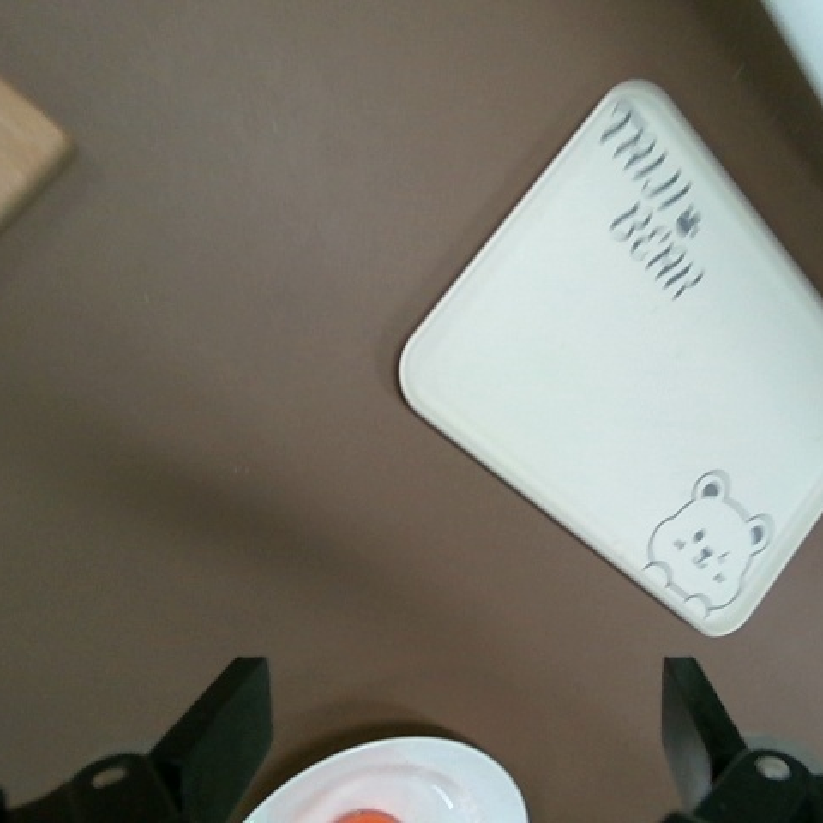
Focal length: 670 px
(1) Along the gripper's pointing direction, how far is the fingertip plane from the bear tray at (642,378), in meters? Round it.
Solution: 0.34 m
(2) For the fingers to point straight at the bear tray, how much horizontal and vertical travel is needed, in meters? Round it.
Solution: right 0.11 m; up 0.06 m
